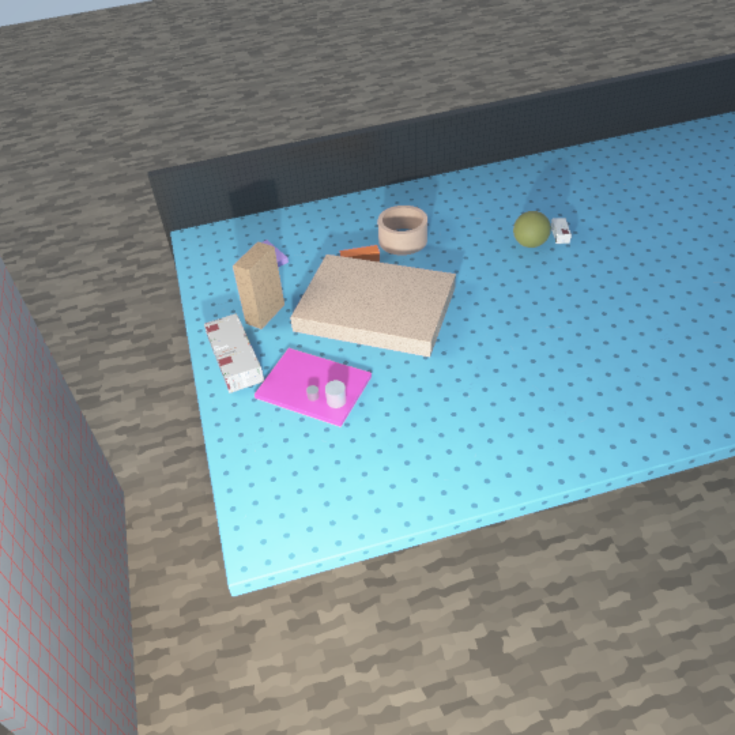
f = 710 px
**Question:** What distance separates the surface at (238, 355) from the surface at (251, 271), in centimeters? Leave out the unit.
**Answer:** 13.6

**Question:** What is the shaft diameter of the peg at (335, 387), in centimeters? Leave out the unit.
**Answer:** 3.0

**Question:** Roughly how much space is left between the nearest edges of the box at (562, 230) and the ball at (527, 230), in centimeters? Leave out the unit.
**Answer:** 1.6

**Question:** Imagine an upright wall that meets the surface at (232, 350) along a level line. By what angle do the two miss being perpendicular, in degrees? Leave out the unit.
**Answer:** 0

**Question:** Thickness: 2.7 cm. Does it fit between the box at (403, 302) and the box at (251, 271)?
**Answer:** Yep

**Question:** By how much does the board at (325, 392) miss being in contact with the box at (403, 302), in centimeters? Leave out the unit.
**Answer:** 4.7

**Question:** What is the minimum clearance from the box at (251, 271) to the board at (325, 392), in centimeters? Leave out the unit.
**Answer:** 7.6

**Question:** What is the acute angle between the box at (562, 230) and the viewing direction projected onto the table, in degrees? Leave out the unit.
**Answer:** 3

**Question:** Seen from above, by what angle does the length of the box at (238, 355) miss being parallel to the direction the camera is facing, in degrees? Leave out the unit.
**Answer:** 20

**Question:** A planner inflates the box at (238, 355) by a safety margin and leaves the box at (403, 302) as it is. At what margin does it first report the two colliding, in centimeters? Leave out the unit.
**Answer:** 7.9

